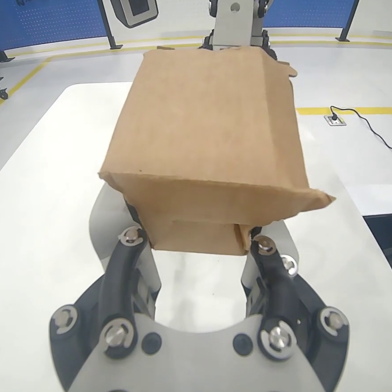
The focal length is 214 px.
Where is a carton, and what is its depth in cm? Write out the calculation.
Location: (203, 133)
Edges: (106, 181), (296, 121)
Size in the image = √((296 - 106)² + (181 - 121)²) = 199 px
True size ≈ 7.6 cm
Depth = focal length × true size / size in the image = 214 × 7.6 / 199 = 8.2 cm
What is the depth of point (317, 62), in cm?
214.6
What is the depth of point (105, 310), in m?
0.065
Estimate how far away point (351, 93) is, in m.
1.723
